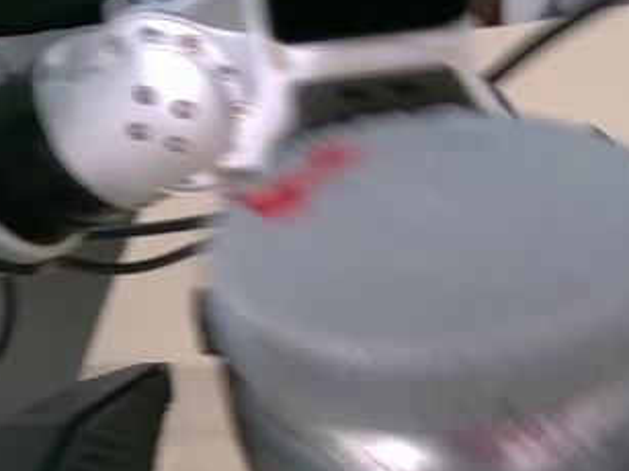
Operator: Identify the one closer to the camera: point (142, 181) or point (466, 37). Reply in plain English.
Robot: Point (466, 37), it seems.
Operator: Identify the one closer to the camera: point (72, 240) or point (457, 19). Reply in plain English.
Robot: Point (457, 19), it seems.
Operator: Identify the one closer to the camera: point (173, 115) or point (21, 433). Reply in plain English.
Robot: Point (21, 433), it seems.
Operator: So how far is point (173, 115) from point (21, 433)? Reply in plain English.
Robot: That's roughly 0.180 m.
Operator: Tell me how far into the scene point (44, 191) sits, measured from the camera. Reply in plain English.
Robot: Roughly 0.271 m from the viewpoint.
